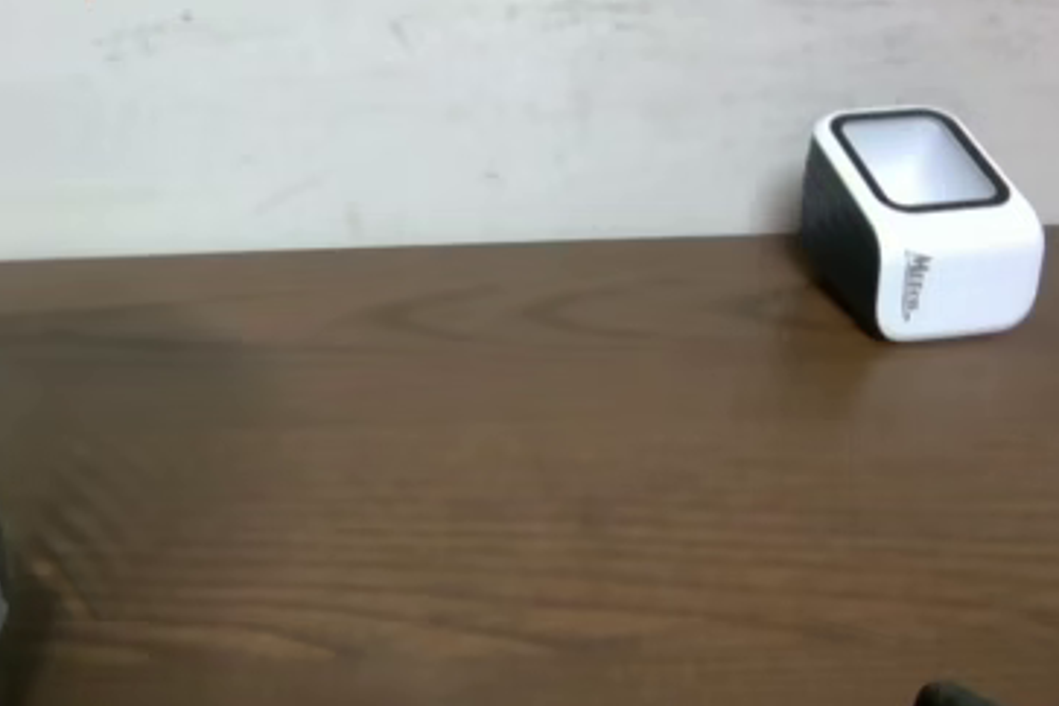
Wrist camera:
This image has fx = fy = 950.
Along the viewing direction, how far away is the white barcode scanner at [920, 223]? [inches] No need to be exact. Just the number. 18
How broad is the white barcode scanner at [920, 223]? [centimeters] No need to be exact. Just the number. 12
